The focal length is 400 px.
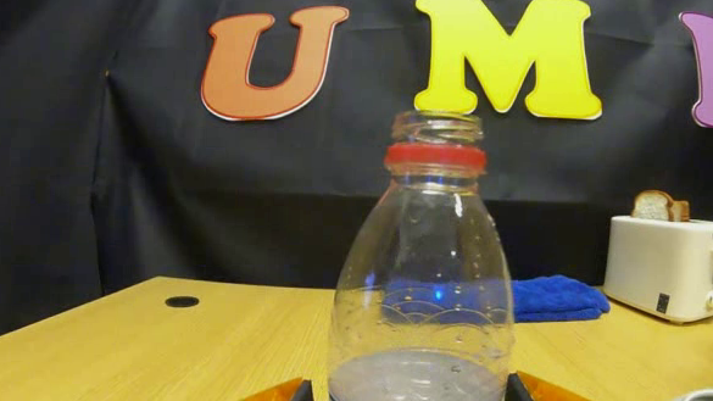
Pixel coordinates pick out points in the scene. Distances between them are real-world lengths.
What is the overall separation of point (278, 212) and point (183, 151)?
0.754ft

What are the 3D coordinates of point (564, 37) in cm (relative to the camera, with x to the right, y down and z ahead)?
(35.4, -34.0, 55.6)

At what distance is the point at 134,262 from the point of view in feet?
2.235

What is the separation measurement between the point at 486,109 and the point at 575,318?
39.0 centimetres

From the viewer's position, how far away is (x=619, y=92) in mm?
536

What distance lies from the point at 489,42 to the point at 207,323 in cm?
64.4

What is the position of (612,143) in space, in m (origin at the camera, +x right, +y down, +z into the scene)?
(0.423, -0.117, 0.537)

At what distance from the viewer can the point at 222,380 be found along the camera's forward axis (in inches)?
11.18

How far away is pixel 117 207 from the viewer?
67.2cm

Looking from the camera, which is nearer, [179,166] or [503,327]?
[503,327]

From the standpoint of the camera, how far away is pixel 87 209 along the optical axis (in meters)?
0.618

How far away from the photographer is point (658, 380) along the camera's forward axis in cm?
23.1

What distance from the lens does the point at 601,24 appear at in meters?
0.543

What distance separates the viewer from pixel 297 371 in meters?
0.314

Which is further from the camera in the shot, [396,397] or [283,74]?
[283,74]

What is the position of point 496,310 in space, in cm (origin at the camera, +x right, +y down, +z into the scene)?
(3.7, 3.3, 9.4)

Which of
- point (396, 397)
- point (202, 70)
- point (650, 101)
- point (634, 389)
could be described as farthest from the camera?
point (202, 70)

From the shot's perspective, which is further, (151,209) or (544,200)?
(151,209)

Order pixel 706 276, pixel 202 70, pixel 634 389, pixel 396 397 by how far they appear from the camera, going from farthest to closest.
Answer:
pixel 202 70 → pixel 706 276 → pixel 634 389 → pixel 396 397

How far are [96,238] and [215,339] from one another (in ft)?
1.489

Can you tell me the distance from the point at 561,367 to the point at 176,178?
0.681 meters

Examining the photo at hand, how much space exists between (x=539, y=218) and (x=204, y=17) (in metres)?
0.792

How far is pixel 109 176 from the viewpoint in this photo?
659mm
